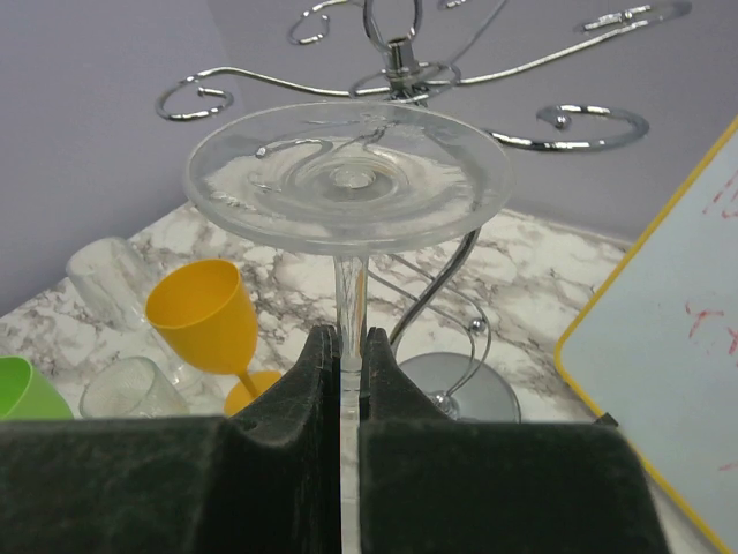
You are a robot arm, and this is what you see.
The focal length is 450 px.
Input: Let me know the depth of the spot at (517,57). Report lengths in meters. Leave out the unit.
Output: 0.546
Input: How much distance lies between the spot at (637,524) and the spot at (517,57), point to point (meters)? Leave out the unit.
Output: 0.612
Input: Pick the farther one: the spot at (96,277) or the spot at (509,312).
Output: spot at (509,312)
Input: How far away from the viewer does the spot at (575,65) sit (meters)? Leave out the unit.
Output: 0.511
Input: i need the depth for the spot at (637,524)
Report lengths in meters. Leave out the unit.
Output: 0.029
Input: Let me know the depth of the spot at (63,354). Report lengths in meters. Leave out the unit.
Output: 0.595
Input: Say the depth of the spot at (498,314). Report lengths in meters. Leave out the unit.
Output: 0.527
